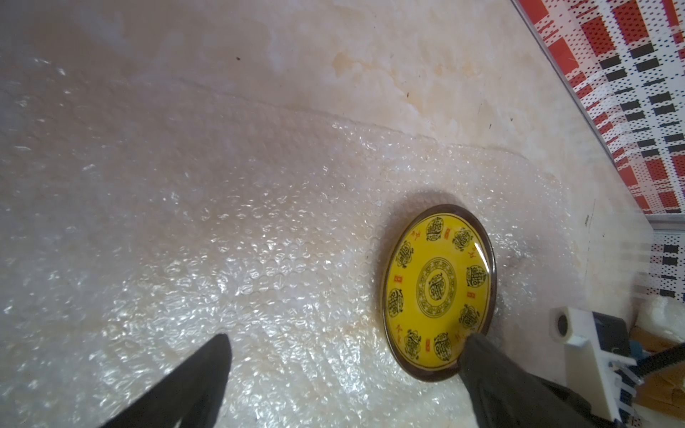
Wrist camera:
(1) Are the gripper and the bubble wrap at (222, 259) aligned to within 30 millimetres?
Solution: no
(2) How far forward is the bubble wrap at (222, 259), measured from the fingertips along where the gripper points? Reply in plain English.
Solution: Measured along the approach axis, the fingertips are short of the bubble wrap at (222, 259) by 62 millimetres.
